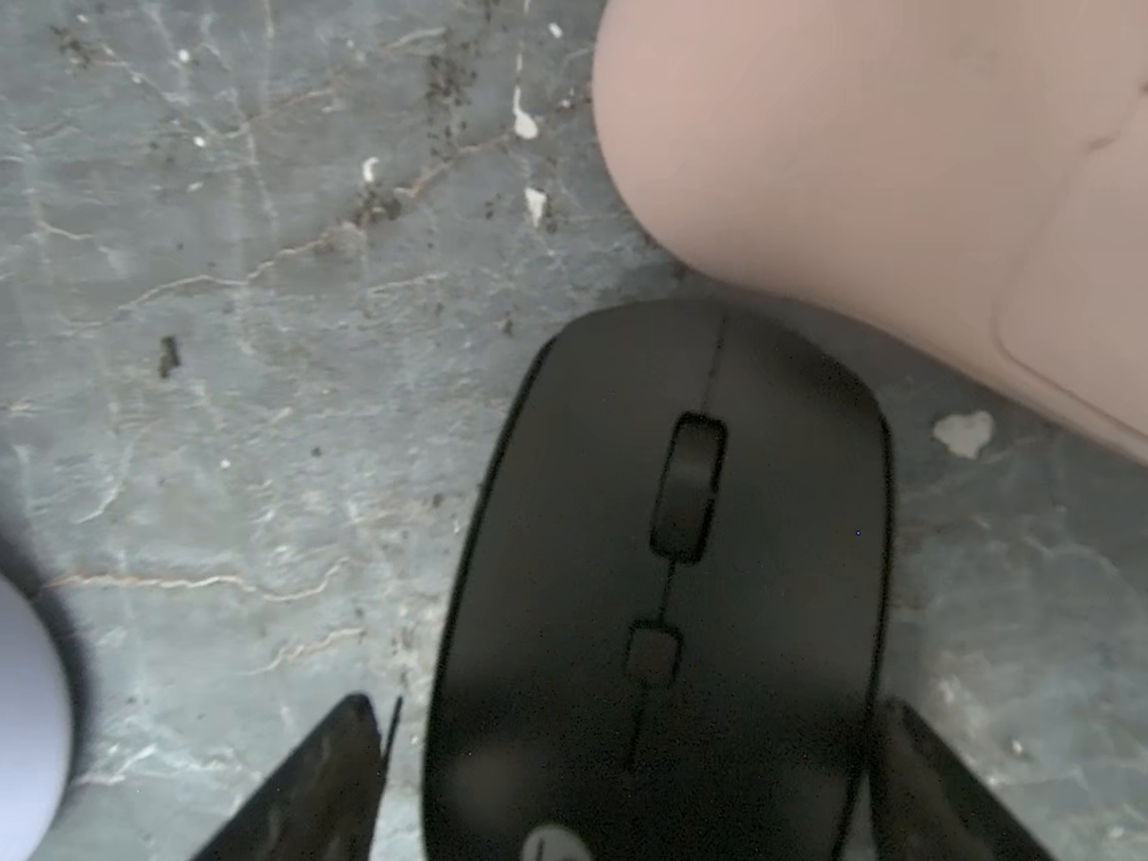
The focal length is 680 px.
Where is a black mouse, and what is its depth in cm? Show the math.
Pixel: (664, 622)
Edge pixels: (451, 607), (877, 662)
Apparent span = √((877 - 451)² + (662 - 607)²) = 430 px
Real span ≈ 5.5 cm
Depth = focal length · real span / apparent span = 680 · 5.5 / 430 = 8.7 cm
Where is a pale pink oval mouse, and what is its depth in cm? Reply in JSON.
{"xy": [1022, 95], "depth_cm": 7.0}
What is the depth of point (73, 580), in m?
0.13
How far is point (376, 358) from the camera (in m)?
0.12
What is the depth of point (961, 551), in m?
0.10
